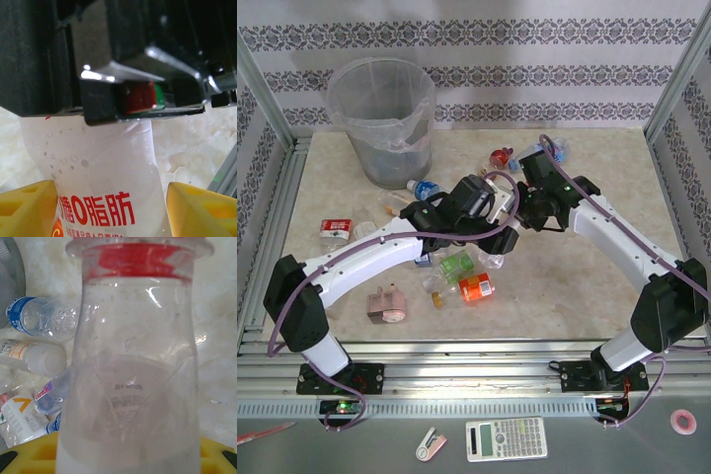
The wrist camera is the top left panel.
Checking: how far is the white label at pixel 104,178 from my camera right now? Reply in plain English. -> Estimated at 8.1 cm.
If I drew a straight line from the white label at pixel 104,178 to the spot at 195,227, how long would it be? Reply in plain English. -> Roughly 3.7 cm.
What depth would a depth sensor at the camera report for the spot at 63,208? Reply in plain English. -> Its depth is about 9.0 cm.
